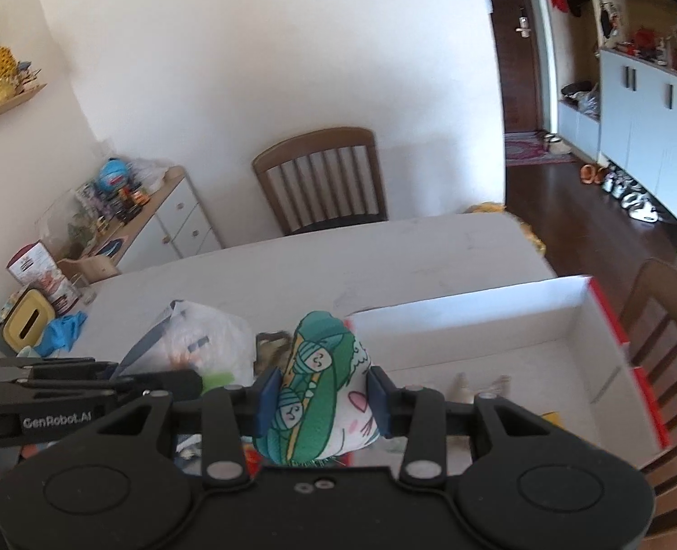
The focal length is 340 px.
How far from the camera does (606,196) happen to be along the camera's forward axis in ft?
5.68

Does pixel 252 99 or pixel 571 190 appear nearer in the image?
pixel 252 99

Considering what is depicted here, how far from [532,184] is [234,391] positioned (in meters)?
2.46

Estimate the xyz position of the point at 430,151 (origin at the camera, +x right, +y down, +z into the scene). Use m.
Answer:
(0.359, -0.485, 1.224)

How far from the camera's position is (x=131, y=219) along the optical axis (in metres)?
1.02

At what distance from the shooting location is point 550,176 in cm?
204.9

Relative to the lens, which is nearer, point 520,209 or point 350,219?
point 350,219

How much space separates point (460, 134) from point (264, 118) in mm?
740

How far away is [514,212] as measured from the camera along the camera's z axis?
1813 mm

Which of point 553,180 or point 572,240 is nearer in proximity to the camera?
point 572,240

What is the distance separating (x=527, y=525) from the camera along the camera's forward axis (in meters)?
0.04

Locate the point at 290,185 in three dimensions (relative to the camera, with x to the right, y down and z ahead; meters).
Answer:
(-0.180, -0.344, 1.252)

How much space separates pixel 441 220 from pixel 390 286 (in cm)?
19.5

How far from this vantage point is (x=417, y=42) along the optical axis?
3.092 ft

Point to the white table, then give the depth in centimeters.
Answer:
[288,267], 61.7 centimeters

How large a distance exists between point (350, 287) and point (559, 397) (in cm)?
35.1

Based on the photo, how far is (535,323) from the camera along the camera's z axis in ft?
1.13

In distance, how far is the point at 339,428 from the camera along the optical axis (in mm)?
122
